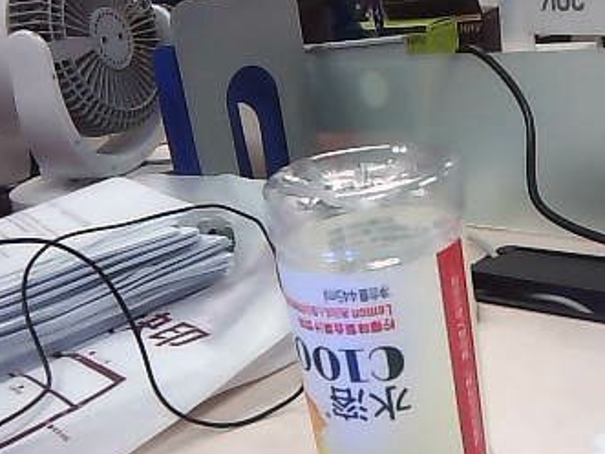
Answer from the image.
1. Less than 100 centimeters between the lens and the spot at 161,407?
Yes
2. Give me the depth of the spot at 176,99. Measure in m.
0.788 meters
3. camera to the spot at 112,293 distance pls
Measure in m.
0.619 meters
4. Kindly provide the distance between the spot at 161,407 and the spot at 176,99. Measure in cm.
35.0 centimeters
